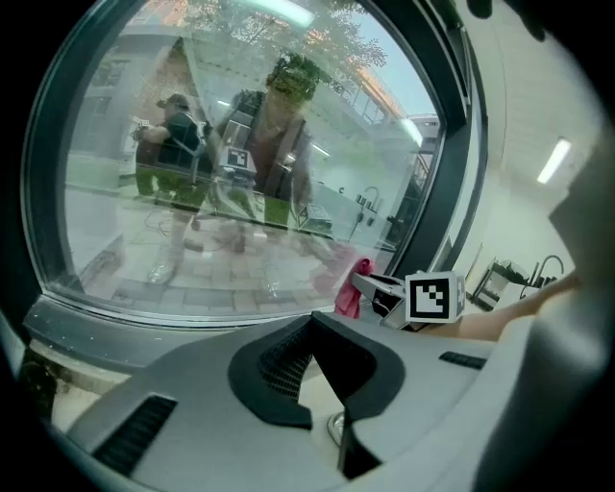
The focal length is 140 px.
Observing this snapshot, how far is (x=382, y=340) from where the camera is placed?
6.2 cm

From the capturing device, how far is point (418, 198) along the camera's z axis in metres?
0.416

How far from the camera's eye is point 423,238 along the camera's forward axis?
1.335 feet

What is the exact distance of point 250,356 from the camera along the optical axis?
0.053 m

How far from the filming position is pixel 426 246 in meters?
0.398

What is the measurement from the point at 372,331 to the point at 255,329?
0.069 meters

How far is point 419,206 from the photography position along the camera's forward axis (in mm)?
415

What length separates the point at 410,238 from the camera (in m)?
0.435

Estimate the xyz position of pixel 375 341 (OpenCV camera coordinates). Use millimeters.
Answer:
(34, 51, 62)

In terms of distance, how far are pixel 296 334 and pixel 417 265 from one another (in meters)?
0.498

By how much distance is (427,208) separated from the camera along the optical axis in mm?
400

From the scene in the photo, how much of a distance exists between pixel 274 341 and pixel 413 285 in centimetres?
18.6

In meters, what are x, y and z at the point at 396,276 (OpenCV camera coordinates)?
(0.310, 0.121, 0.463)

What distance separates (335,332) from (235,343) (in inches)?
2.16

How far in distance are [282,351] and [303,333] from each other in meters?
0.021

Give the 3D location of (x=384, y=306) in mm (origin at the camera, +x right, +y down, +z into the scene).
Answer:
(127, 107, 215)

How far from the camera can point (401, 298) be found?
18.4 centimetres
